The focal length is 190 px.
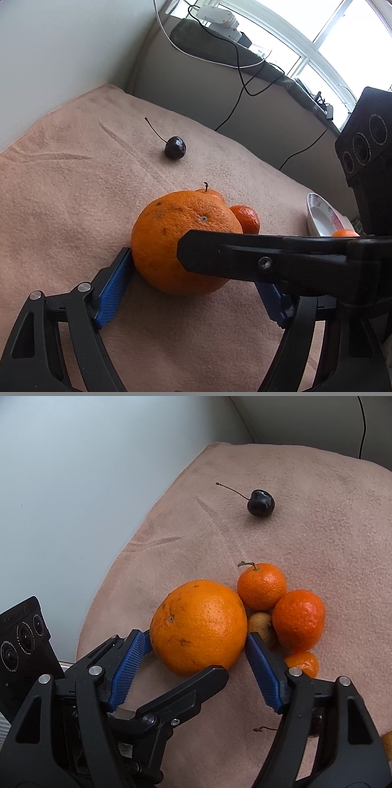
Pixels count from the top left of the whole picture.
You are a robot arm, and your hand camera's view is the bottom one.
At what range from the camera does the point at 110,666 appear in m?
0.078

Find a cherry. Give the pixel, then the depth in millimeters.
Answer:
(261,503), 152 millimeters

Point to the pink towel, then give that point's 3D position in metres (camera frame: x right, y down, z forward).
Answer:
[326,516], at (0.120, -0.067, 0.128)

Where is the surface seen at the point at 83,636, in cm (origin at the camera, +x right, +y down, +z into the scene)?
(-17.9, 7.4, 25.2)

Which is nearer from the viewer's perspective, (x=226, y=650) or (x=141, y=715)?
(x=141, y=715)

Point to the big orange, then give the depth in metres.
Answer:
(198, 626), 0.104 metres

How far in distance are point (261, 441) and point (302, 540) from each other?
14.23 inches

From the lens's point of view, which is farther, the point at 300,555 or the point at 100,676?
the point at 300,555

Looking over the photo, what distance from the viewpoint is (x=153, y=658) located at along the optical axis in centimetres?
17.6

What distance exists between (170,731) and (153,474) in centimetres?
29.9

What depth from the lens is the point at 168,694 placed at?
8.5cm

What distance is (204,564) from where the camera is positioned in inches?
7.23

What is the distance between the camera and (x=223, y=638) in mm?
103

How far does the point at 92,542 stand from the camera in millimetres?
219

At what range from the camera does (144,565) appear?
0.230 m

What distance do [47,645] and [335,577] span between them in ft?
0.782

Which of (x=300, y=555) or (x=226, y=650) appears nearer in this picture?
(x=226, y=650)

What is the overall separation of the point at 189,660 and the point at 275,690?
0.053 meters

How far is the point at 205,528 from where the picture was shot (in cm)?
20.0

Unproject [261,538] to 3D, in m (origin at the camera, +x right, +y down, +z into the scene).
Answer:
(0.061, -0.050, 0.160)
